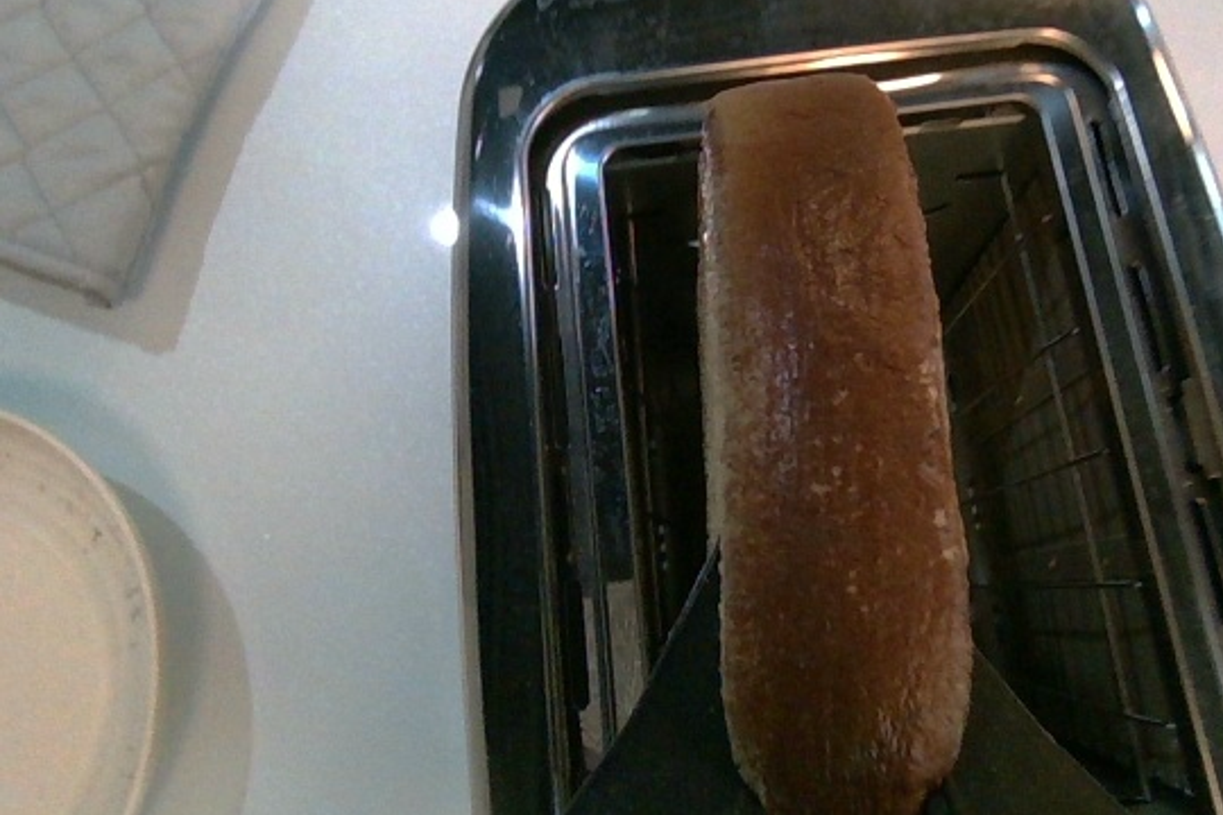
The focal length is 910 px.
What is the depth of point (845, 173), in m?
0.08
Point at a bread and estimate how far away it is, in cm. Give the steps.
Position in the image: (825, 453)
Opposite edges: (708, 481), (951, 459)
Size in the image = sqrt((951 - 708)^2 + (481 - 459)^2) = 244 px
Actual size ≈ 1.9 cm
Depth = focal length * actual size / size in the image = 910 * 1.9 / 244 = 7.1 cm
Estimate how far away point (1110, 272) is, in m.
0.18
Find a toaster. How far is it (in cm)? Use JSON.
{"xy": [503, 453], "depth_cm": 16.2}
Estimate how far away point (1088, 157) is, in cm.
18.2
